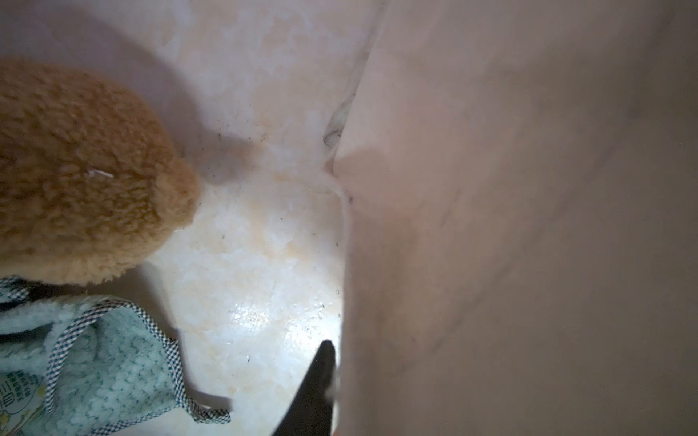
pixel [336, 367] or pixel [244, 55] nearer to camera pixel [336, 367]
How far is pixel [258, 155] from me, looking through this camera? 19.7 centimeters
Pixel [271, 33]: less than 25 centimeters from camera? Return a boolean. true
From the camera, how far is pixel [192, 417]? 19.7 centimeters
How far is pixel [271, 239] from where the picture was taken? 20.0 centimeters
